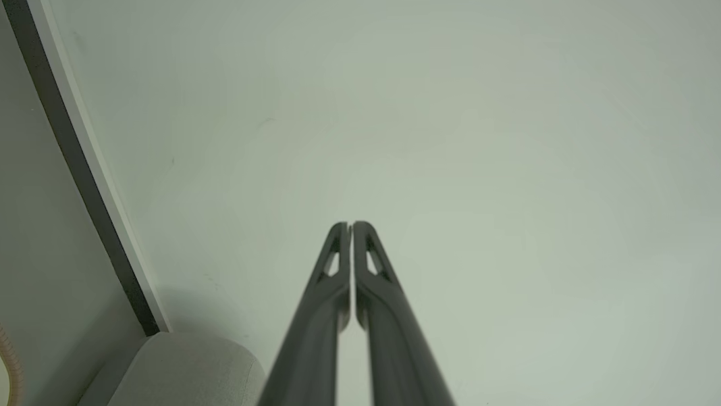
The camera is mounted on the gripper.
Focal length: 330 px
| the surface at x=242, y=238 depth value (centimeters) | 67.4 |
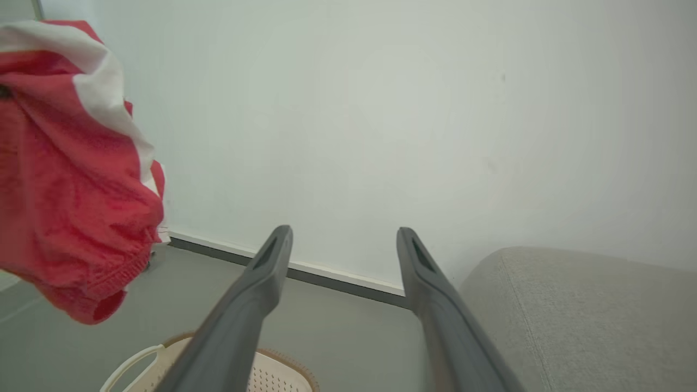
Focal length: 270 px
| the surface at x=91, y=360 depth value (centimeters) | 56.5 |
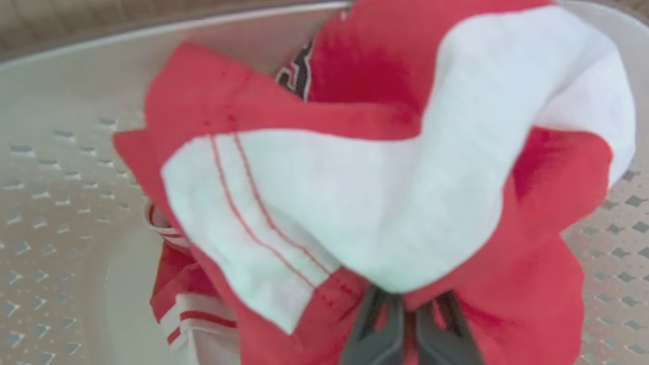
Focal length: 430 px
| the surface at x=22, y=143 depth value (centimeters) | 15.4 |
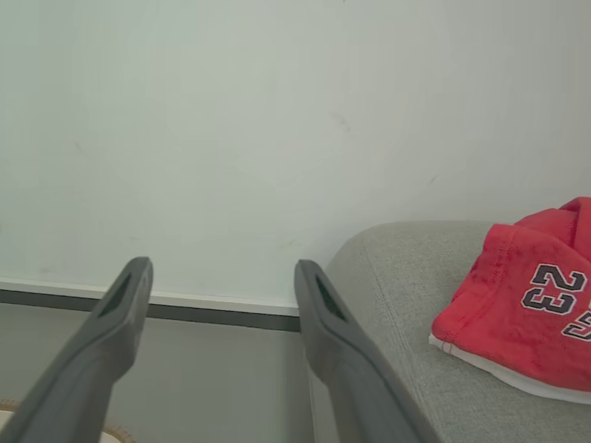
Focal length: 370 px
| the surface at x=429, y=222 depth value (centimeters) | 50.1 |
